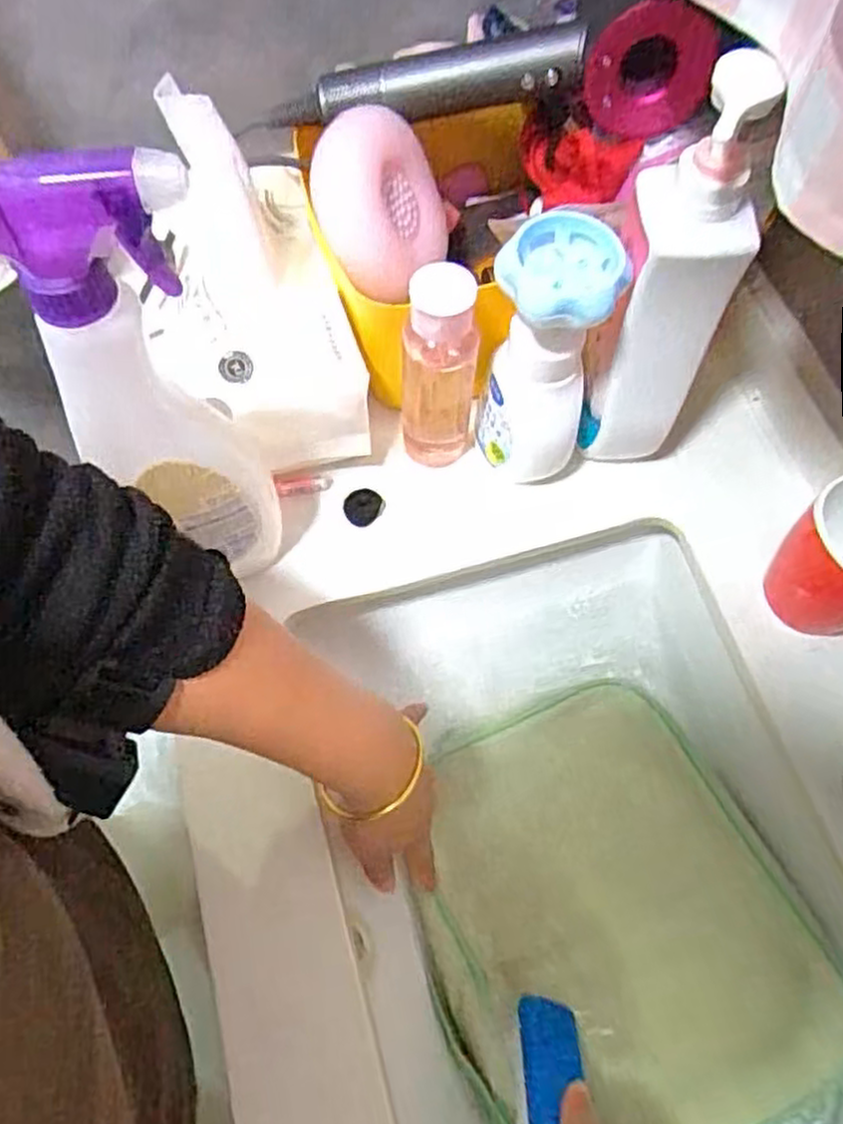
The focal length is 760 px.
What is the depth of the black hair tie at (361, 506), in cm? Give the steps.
Endpoints: (342, 507), (385, 507)
Actual size ≈ 3.0 cm
Apparent size = 385 − 342 = 43 px
Depth = focal length × actual size / apparent size = 760 × 3.0 / 43 = 53.0 cm
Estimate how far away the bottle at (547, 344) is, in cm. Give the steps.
Endpoints: (581, 213), (497, 469)
Actual size ≈ 17.1 cm
Apparent size = √((581 − 497)² + (469 − 213)²) = 269 px
Depth = focal length × actual size / apparent size = 760 × 17.1 / 269 = 48.3 cm
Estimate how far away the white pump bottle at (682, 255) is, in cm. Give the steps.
Endpoints: (745, 49), (625, 462)
Actual size ≈ 25.2 cm
Apparent size = √((745 − 625)² + (462 − 49)²) = 430 px
Depth = focal length × actual size / apparent size = 760 × 25.2 / 430 = 44.5 cm
